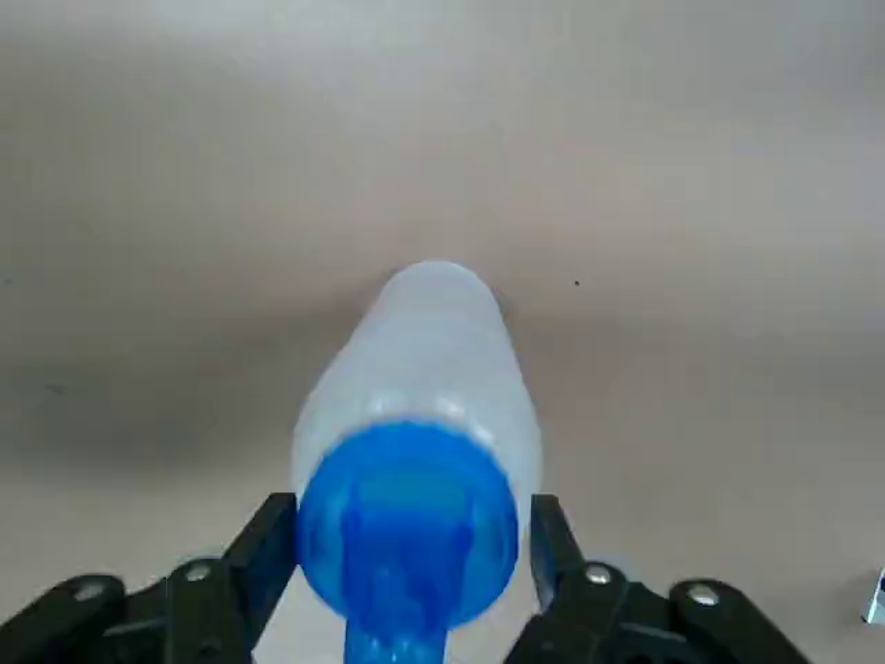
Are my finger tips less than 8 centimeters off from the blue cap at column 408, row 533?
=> yes
